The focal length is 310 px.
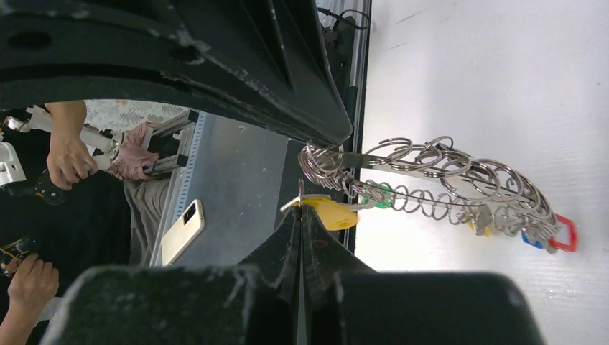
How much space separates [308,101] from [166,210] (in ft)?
2.536

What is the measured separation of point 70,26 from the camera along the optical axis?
0.066 m

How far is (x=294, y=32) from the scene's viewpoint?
0.125 meters

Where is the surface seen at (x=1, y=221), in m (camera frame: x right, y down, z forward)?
(-0.765, 0.116, 0.775)

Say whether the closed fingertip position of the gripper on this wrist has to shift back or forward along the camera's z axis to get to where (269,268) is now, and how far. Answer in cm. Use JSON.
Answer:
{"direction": "back", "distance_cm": 7.3}

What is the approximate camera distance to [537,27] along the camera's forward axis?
311 millimetres

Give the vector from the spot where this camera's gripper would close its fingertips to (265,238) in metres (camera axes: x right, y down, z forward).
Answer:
(-0.063, 0.084, 0.356)

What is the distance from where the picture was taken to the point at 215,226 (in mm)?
617

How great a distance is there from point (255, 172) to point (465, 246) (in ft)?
1.242

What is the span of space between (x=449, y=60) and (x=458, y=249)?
8.66 inches

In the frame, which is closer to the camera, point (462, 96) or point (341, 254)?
point (341, 254)

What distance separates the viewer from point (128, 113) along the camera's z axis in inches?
88.06

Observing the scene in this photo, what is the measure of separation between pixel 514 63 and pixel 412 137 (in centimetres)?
12.4

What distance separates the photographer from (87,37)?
6.9cm

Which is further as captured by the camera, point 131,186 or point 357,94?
point 131,186

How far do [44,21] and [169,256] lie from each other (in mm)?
715

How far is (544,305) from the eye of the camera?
24.8 centimetres

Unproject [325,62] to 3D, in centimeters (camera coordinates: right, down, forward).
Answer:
(0.9, -4.8, 13.2)

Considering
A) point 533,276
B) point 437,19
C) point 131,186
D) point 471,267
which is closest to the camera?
point 533,276

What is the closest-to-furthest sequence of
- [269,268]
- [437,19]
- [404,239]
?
[269,268] < [404,239] < [437,19]

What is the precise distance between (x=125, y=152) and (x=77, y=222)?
0.238m

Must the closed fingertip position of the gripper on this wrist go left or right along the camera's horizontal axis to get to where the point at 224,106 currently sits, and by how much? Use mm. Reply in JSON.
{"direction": "left", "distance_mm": 27}

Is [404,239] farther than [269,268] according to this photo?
Yes

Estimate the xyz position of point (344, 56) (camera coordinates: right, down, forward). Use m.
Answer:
(0.062, -0.186, 0.484)

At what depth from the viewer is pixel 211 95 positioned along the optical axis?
0.104 meters

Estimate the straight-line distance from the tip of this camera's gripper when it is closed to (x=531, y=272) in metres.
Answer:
0.231

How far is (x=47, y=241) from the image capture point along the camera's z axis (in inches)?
32.92
